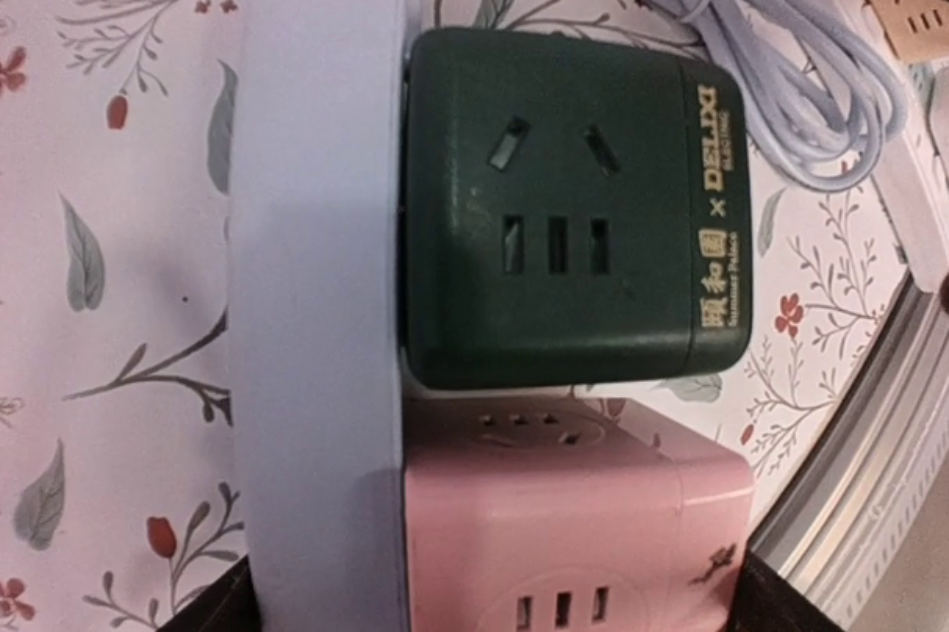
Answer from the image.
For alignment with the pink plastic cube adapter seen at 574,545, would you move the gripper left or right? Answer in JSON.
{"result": "right"}
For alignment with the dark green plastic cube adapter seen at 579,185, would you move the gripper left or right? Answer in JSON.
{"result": "right"}
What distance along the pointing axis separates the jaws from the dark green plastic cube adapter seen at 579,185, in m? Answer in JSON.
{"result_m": 0.012}
